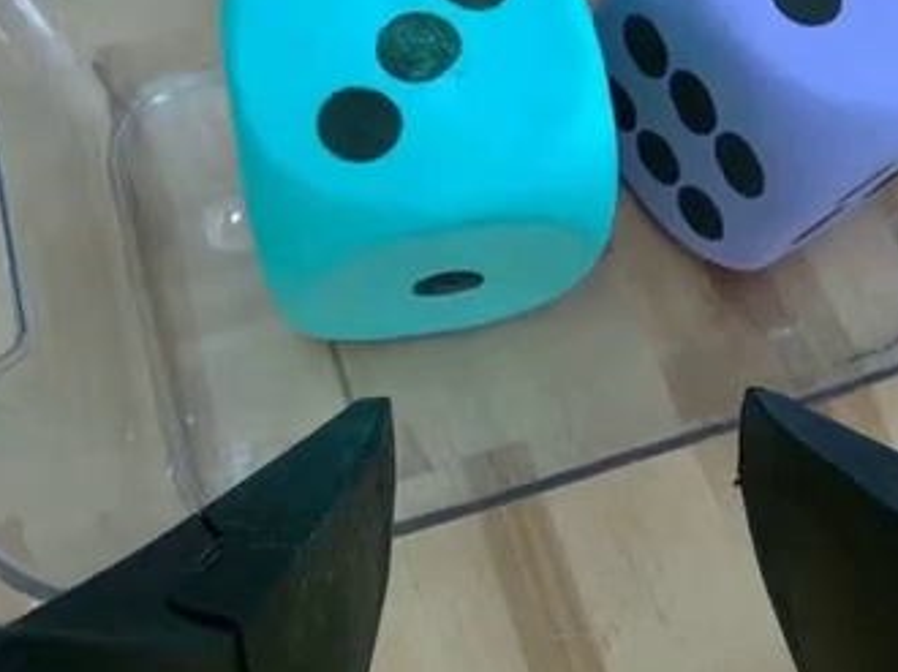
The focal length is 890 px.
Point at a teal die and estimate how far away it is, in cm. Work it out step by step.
Location: (417, 82)
Opposite edges: (238, 141), (608, 90)
Size in the image = sqrt((608 - 238)**2 + (141 - 90)**2) = 373 px
Real size ~ 7.7 cm
Distance from the camera = focal length * real size / size in the image = 890 * 7.7 / 373 = 18.4 cm
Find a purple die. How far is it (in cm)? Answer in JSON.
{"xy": [812, 23], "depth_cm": 19.9}
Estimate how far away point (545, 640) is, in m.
0.229
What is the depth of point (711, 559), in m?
0.241
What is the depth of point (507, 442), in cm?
24.5
